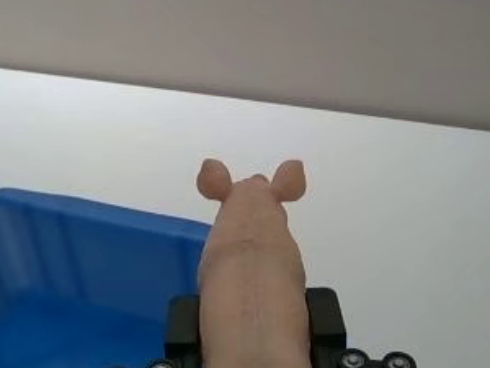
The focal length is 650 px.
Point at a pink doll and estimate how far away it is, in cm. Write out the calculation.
Location: (252, 264)
Edge pixels: (201, 304), (304, 304)
Span in the image = 304 − 201 = 103 px
Physical span ≈ 2.5 cm
Depth = focal length × physical span / span in the image = 650 × 2.5 / 103 = 15.8 cm
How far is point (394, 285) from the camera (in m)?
0.39
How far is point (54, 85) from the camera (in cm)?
64.2
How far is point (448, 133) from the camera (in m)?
0.52
